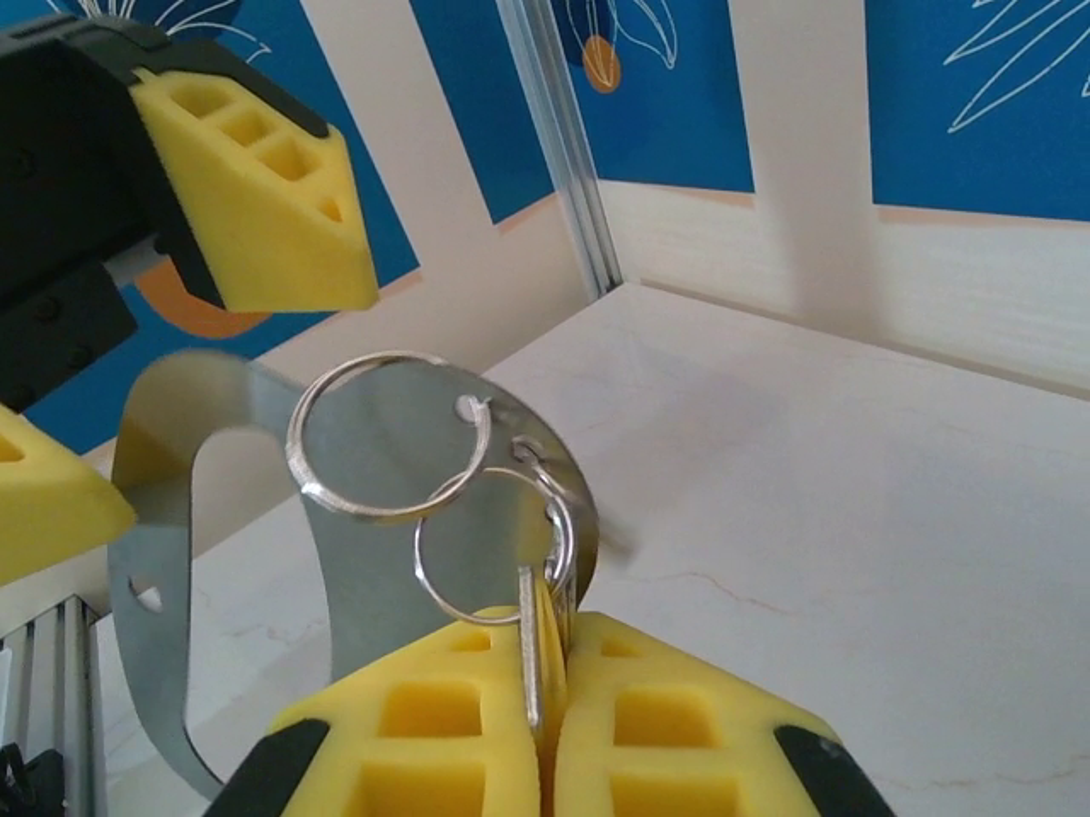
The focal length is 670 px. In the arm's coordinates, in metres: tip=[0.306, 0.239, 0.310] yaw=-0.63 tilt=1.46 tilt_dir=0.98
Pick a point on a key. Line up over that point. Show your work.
Key: pixel (528, 634)
Going straight down, the gripper lands: below the image
Offset right in the image ~ 0.003 m
Offset up in the image ~ -0.013 m, ignoring height (the point only appears above the landing spot because of the viewpoint)
Image right, in the arm's axes = (cos(yaw), sin(yaw)) = (cos(-0.63), sin(-0.63)) = (0.808, -0.589)
Image up, in the arm's axes = (-sin(yaw), cos(yaw)) = (0.589, 0.808)
Move = offset right * image right + offset up * image up = 0.003 * (0.808, -0.589) + (-0.013) * (0.589, 0.808) = (-0.005, -0.012) m
Goal = tip + move = (0.306, 0.239) + (-0.005, -0.012) = (0.301, 0.227) m
Length of the move = sqrt((-0.005)**2 + (-0.012)**2) = 0.013 m
Lined up before the move (within 0.02 m)? 0.013 < 0.02, so yes
